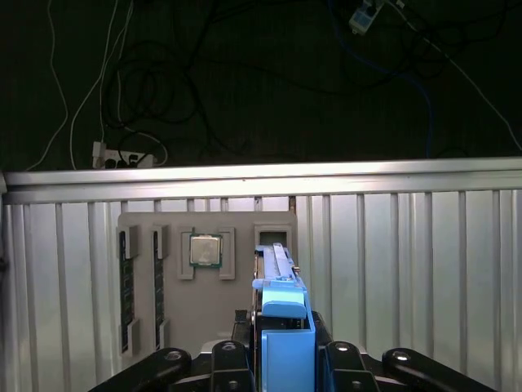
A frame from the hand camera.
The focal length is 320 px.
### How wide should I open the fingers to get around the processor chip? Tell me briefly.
Around 35 millimetres across.

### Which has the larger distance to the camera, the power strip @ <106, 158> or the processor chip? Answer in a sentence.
My answer is the power strip.

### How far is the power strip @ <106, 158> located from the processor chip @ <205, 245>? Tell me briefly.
About 1024 millimetres, straight-line.

